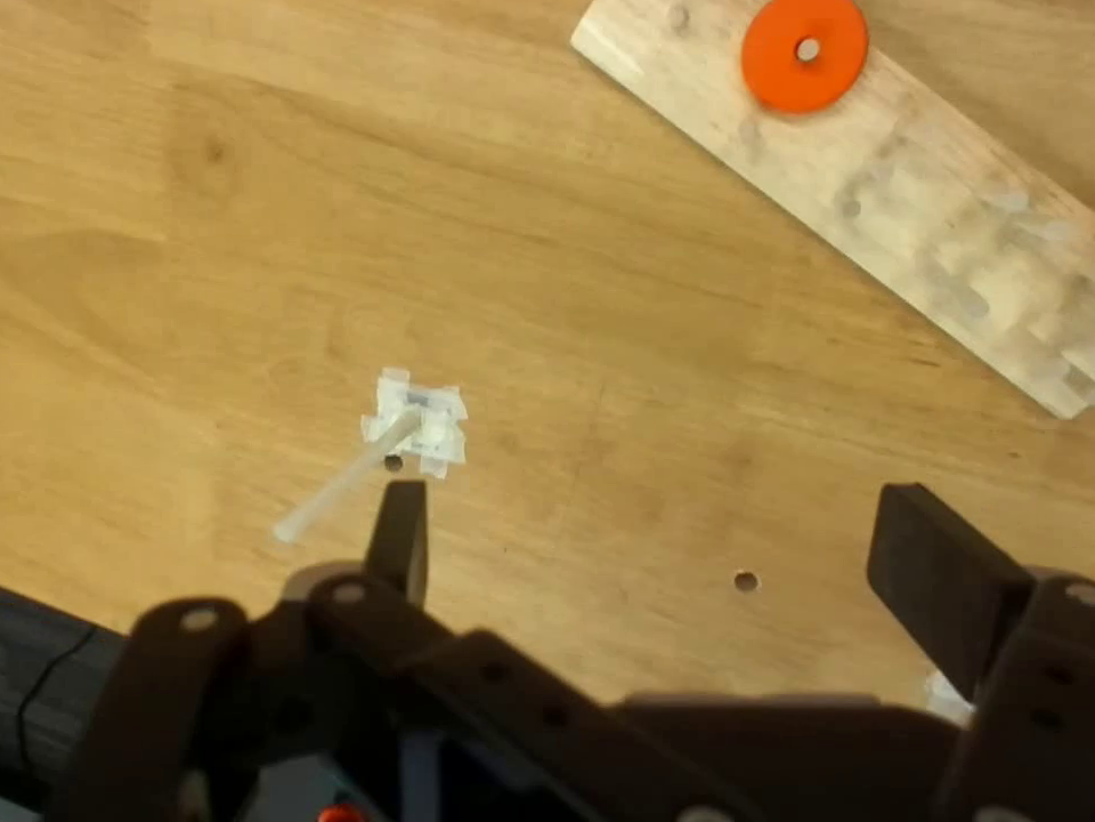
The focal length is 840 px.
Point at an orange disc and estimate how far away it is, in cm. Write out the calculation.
Location: (804, 43)
Endpoints: (741, 57), (866, 57)
Apparent span = 866 - 741 = 125 px
True span: about 3.7 cm
Depth = focal length * true span / apparent span = 840 * 3.7 / 125 = 24.9 cm
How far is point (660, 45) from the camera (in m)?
0.284
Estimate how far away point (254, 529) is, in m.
0.408
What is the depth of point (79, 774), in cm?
8.3
